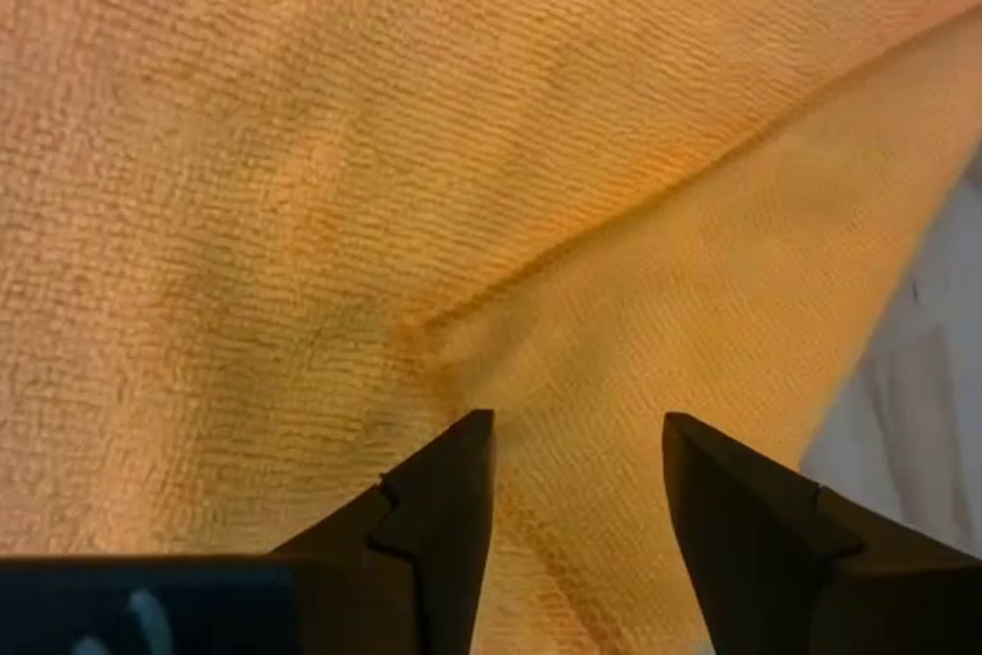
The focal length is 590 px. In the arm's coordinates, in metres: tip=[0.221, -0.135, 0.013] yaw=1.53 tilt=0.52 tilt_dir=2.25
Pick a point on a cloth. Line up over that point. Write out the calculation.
Cloth: at (333, 219)
Where the gripper would land: (552, 425)
Error right in the image ≈ -0.043 m
Error up in the image ≈ 0.038 m
Image right, in the arm's axes = (cos(yaw), sin(yaw)) = (cos(1.53), sin(1.53)) = (0.041, 0.999)
Image up, in the arm's axes = (-sin(yaw), cos(yaw)) = (-0.999, 0.041)
Move = error right · image right + error up · image up = -0.043 · (0.041, 0.999) + 0.038 · (-0.999, 0.041) = (-0.040, -0.041) m
Target = tip + move = (0.221, -0.135) + (-0.040, -0.041) = (0.181, -0.176) m
Length of the move = √((-0.040)² + (-0.041)²) = 0.057 m
Lined up before the move (within 0.02 m)? 0.057 ≥ 0.02, so no
